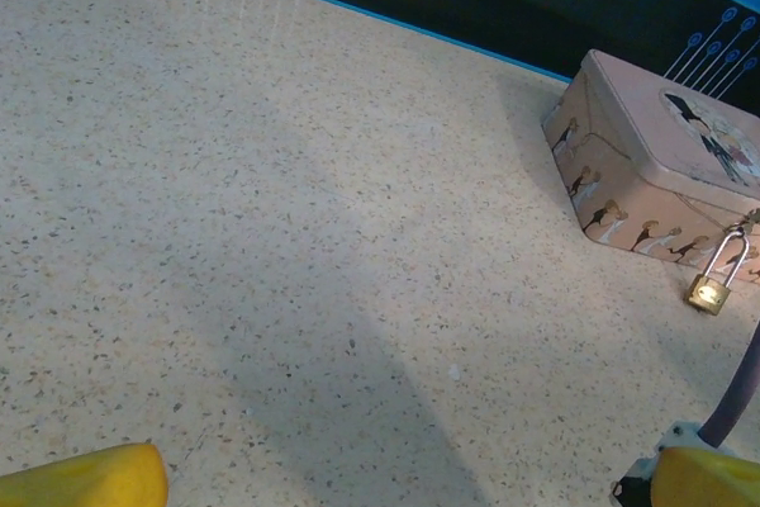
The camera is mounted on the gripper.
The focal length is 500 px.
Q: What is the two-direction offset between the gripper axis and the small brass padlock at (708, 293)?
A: Move 25.6 cm right and 11.7 cm down.
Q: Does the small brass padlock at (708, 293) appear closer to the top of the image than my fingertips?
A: Yes.
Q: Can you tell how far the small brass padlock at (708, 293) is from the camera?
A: It's 41.7 cm away.
